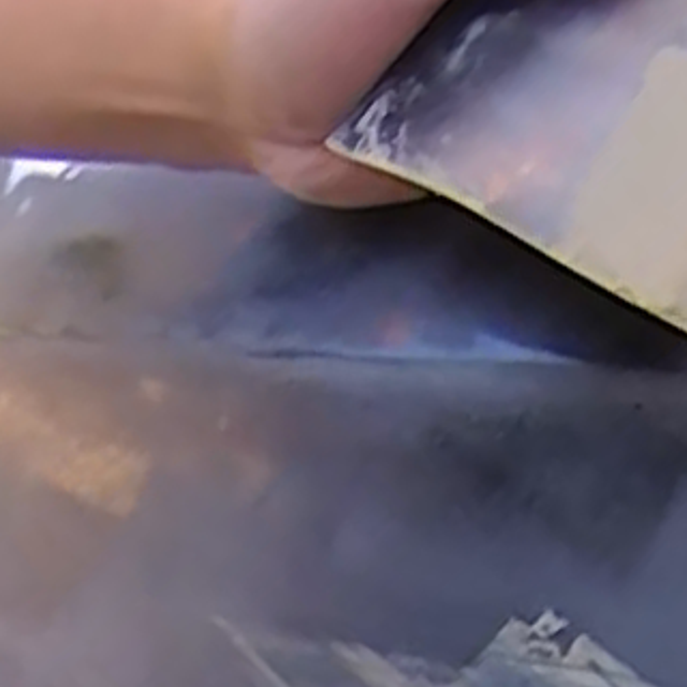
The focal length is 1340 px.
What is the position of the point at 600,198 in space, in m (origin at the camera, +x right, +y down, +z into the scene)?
(0.049, -0.027, 0.256)

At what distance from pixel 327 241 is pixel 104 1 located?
84 mm

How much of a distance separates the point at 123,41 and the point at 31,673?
0.650ft

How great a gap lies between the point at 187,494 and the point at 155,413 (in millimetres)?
27

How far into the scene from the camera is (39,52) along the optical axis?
0.369m

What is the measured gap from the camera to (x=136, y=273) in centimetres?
42.4

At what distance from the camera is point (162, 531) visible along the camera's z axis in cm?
38.1

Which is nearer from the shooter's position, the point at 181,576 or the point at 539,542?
the point at 539,542

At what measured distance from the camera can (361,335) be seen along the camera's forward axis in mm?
341

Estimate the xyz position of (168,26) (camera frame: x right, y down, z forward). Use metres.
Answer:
(-0.044, -0.080, 0.350)

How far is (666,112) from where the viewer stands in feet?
0.838

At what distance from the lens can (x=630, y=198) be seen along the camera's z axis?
250 mm

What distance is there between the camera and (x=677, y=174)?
0.245 metres

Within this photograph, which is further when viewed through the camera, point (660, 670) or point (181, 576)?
point (181, 576)

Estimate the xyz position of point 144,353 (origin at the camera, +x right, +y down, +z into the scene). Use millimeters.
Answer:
(-57, 3, 392)

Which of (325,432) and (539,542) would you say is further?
(325,432)

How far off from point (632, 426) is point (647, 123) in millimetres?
71

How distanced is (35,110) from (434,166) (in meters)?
0.131

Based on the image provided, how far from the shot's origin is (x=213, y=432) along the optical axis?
1.211 feet

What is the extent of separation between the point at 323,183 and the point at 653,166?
0.123m

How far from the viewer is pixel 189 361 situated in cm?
37.7
